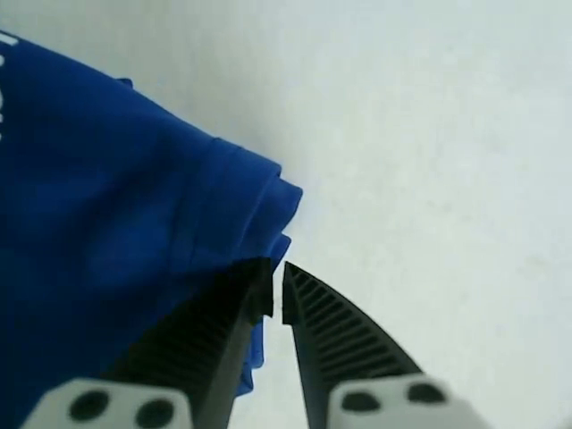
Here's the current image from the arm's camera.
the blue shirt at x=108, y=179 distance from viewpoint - 12 cm
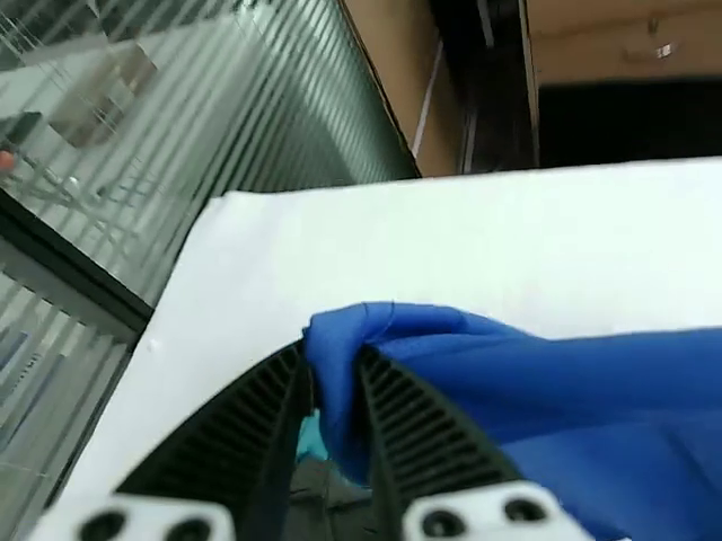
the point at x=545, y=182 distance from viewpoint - 49 cm
